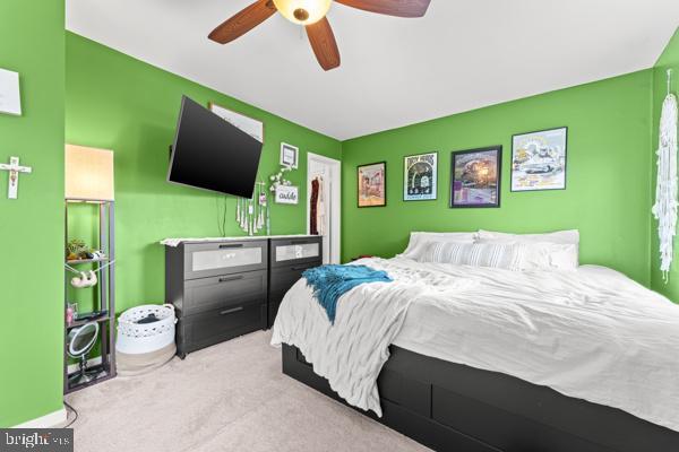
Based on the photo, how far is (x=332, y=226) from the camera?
447 cm

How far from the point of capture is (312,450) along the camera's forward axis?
4.38 feet

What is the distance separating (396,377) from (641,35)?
291 cm

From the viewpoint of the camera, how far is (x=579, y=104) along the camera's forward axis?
2.73m

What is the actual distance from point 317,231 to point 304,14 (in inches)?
125

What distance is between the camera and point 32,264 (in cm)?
142

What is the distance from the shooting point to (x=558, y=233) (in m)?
2.74

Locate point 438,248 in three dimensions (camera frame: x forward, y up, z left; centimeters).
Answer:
(289, -23, -102)

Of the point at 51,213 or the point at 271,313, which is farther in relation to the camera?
the point at 271,313

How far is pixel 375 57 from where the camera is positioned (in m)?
2.29

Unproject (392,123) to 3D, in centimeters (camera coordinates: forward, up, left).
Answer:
(381, 139, -72)

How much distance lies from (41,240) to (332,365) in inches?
65.5

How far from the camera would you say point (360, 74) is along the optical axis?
2.54 metres

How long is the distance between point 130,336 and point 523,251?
10.6 feet

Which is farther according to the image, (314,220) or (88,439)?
(314,220)

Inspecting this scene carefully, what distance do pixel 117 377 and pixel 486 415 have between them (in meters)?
2.30

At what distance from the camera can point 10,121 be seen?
137 centimetres

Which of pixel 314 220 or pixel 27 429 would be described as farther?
pixel 314 220

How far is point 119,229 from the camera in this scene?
225cm

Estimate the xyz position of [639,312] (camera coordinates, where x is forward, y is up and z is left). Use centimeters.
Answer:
(115, -35, -123)

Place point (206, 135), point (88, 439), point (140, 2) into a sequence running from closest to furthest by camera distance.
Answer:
point (88, 439) < point (140, 2) < point (206, 135)

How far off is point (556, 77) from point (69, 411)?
14.4ft

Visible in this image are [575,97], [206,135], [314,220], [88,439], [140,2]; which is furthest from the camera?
[314,220]
